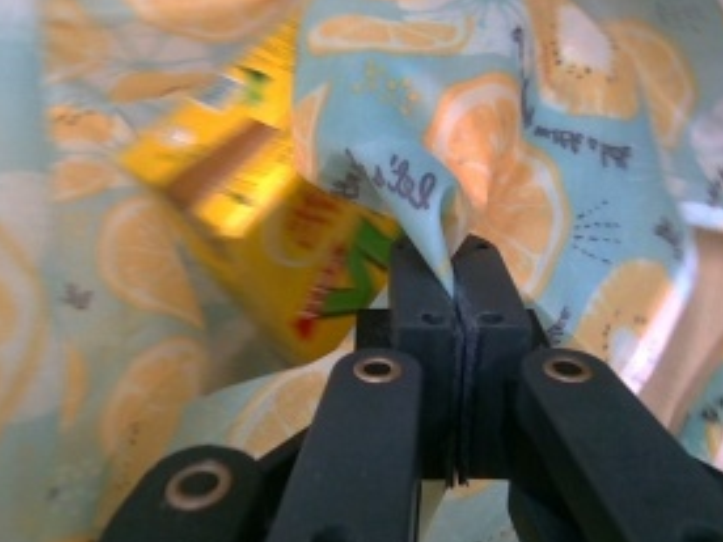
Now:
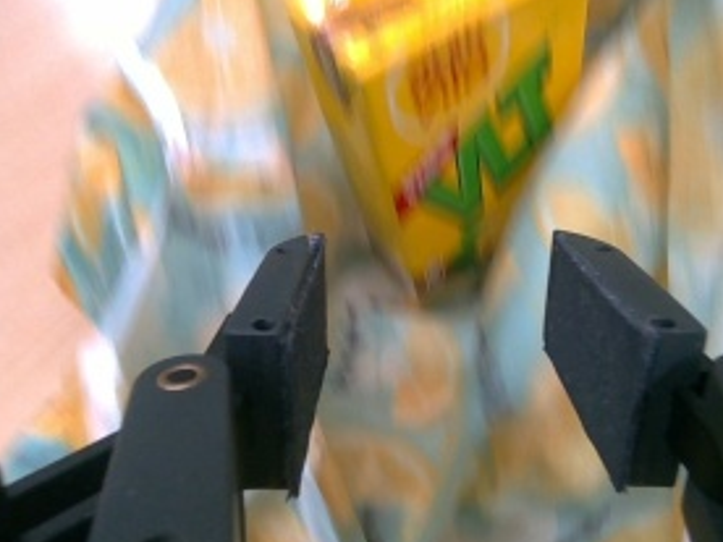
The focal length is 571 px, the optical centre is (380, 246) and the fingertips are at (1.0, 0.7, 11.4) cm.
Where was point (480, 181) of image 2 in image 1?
[369, 277]
